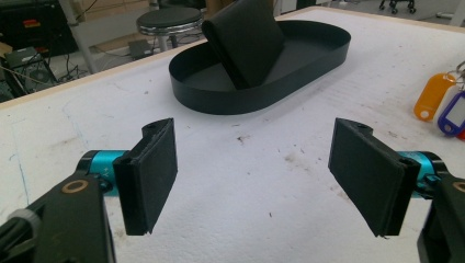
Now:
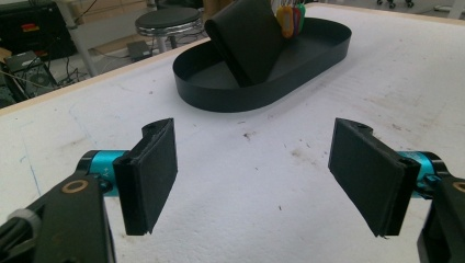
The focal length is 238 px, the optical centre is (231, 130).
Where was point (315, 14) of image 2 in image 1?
[315, 18]
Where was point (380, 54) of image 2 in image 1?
[379, 59]
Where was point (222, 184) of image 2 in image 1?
[212, 188]
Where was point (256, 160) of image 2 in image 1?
[248, 165]
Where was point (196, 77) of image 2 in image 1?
[193, 78]
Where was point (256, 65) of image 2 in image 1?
[253, 67]
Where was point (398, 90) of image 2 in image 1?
[396, 97]
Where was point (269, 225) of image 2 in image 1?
[258, 232]
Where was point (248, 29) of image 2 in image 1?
[246, 31]
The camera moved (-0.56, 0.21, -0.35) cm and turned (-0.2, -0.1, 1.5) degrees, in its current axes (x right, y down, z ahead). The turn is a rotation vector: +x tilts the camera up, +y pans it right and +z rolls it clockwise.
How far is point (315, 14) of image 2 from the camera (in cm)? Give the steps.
Same point in image 1: (315, 18)
Lens distortion: small
Corrected for the turn = (315, 18) rotated by (0.2, 0.1, -1.5) degrees = (313, 15)
Shift in x = 313 - 315 = -2 px, too small to triangulate
Depth ≈ 55.8 cm
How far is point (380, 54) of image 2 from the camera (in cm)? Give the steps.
Same point in image 1: (379, 59)
Lens distortion: small
Corrected for the turn = (379, 59) rotated by (0.2, 0.1, -1.5) degrees = (378, 54)
Shift in x = 378 - 380 = -2 px, too small to triangulate
Depth ≈ 35.6 cm
